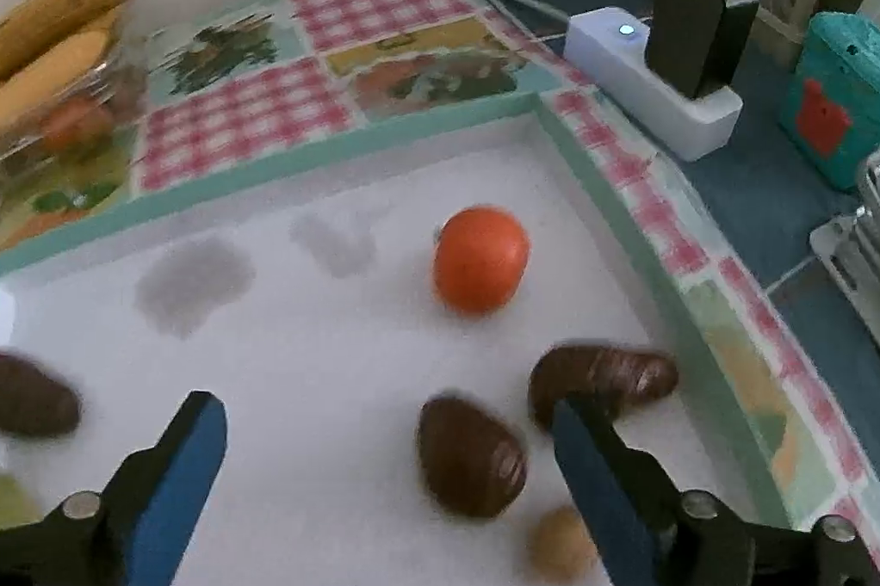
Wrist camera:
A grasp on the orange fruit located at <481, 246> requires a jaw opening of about 1.2 in.
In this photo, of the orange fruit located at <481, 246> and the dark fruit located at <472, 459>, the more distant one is the orange fruit.
